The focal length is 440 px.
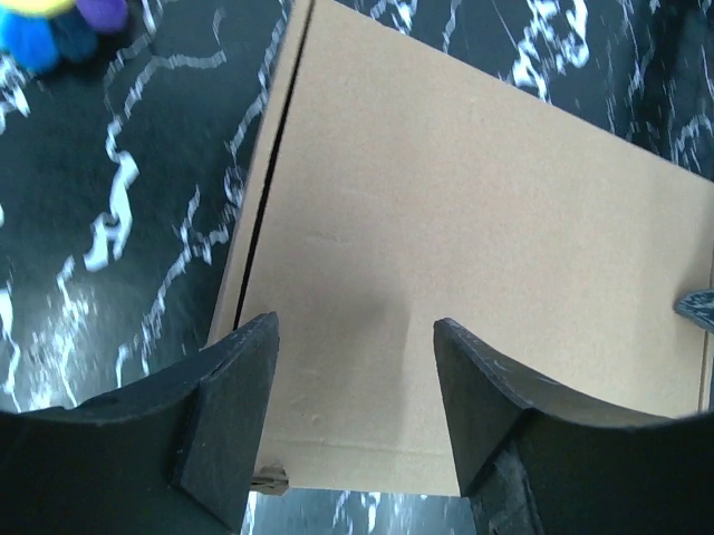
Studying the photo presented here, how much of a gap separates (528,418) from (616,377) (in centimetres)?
17.5

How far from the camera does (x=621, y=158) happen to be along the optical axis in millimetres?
219

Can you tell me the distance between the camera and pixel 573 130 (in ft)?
0.685

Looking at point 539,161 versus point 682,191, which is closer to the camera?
point 539,161

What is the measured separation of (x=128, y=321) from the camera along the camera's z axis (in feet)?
0.624

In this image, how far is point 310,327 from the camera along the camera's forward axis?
0.159 meters

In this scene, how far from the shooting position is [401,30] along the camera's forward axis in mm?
248

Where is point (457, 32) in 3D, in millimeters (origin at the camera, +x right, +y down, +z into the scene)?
(60, -146, 263)

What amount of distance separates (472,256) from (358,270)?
52mm

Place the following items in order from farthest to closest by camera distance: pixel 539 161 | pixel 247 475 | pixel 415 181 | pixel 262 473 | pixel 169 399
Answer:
1. pixel 539 161
2. pixel 415 181
3. pixel 262 473
4. pixel 247 475
5. pixel 169 399

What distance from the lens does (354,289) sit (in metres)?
0.166

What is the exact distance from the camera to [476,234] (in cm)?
18.6

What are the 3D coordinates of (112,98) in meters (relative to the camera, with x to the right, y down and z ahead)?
(-0.110, -0.077, 0.192)

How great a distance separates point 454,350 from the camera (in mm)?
120

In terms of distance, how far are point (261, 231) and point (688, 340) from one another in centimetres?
23.3

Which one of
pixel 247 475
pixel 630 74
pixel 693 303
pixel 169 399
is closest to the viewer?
pixel 169 399

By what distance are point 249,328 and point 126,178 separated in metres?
0.117

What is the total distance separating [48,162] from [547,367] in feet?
0.774

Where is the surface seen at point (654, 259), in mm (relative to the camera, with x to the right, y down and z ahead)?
(154, -7, 225)

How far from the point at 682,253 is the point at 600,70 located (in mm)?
152

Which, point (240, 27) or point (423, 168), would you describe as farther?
point (240, 27)

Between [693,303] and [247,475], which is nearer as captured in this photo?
[247,475]

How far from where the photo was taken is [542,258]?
0.198m
